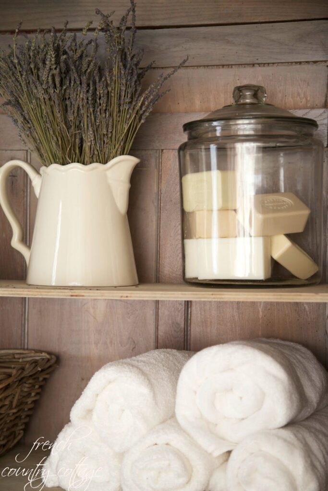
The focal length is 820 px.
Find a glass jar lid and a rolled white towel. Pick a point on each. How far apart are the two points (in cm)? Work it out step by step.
Glass jar lid: at (248, 110), depth ≈ 120.6 cm
Rolled white towel: at (130, 396), depth ≈ 112.0 cm
Offset across the image ≈ 43.9 cm
Depth offset = 120.6 - 112.0 = 8.6 cm
Distance = √(offset across the image² + depth offset²) = √(43.9² + 8.6²) = 44.7 cm
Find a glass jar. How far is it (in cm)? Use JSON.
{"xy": [252, 195], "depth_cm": 118.0}
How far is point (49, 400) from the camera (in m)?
1.38
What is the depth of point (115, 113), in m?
1.22
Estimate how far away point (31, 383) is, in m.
1.30
